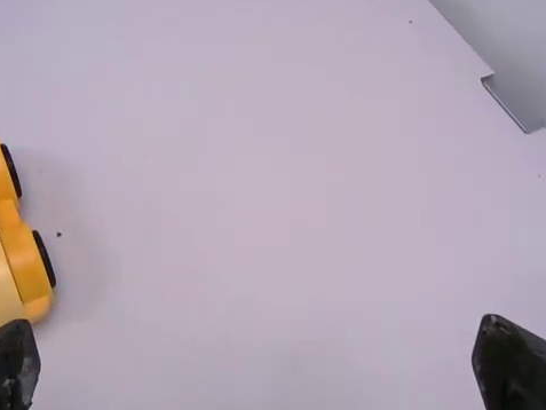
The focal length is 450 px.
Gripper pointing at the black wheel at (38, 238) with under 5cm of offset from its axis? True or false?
false
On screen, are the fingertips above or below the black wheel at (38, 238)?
below
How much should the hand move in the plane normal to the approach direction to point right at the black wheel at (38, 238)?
left 0.092m; down 0.032m
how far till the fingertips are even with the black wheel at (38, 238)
roughly 0.088m
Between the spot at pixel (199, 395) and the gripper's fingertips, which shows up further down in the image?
the spot at pixel (199, 395)
